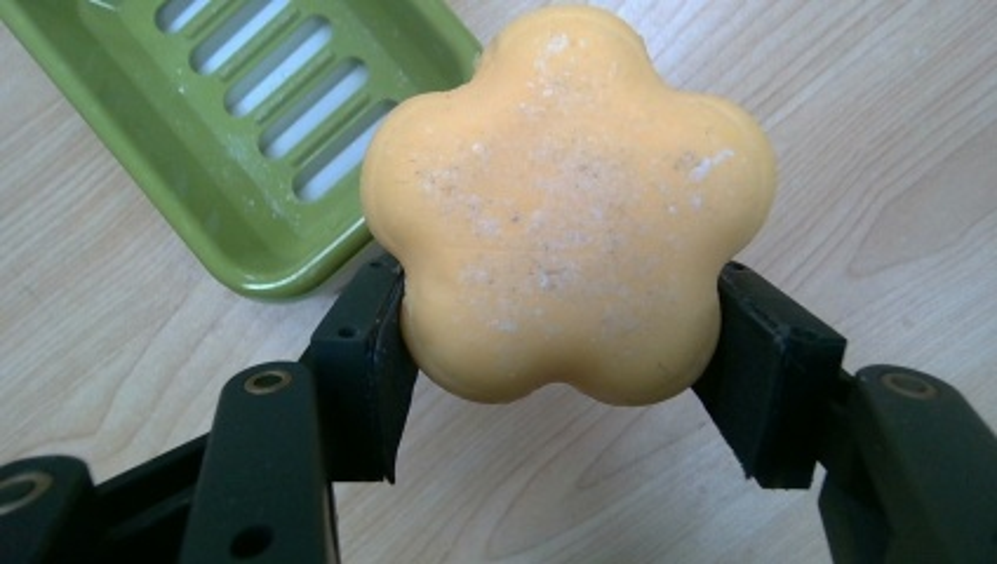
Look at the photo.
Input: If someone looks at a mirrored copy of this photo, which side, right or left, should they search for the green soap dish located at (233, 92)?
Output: right
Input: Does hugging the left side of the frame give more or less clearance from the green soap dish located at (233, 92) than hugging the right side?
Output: less
